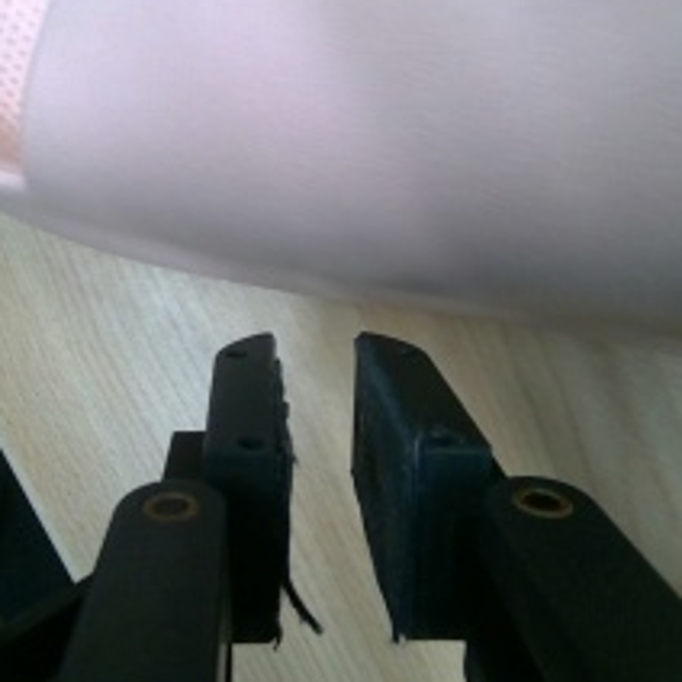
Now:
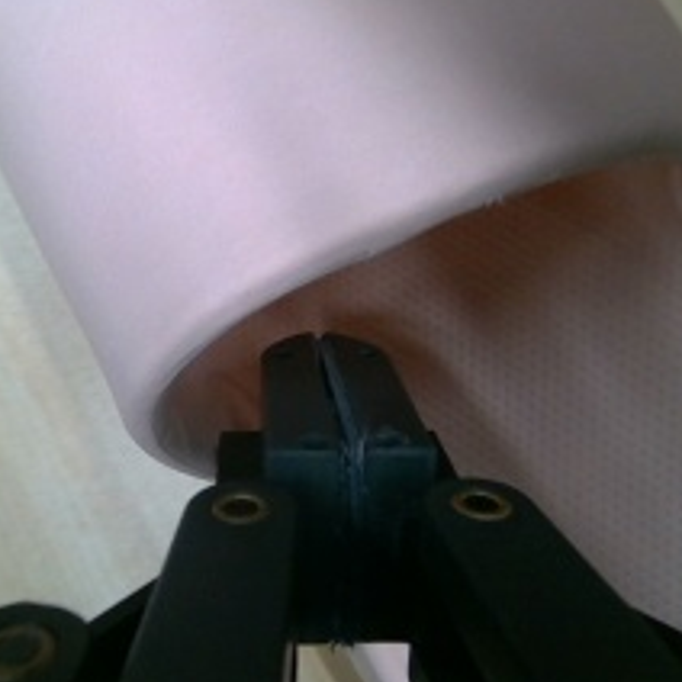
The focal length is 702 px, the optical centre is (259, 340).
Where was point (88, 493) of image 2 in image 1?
hidden
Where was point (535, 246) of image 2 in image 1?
out of view
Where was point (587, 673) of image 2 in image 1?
on the gripper
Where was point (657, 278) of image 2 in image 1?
out of view
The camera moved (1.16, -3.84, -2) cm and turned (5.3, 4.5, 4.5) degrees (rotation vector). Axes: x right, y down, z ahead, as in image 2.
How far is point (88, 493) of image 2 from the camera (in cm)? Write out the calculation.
In image 1: hidden, so can't triangulate
Estimated depth ~ 15.5 cm
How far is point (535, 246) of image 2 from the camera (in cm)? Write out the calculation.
In image 1: out of view, so can't triangulate
Estimated depth ~ 13.5 cm
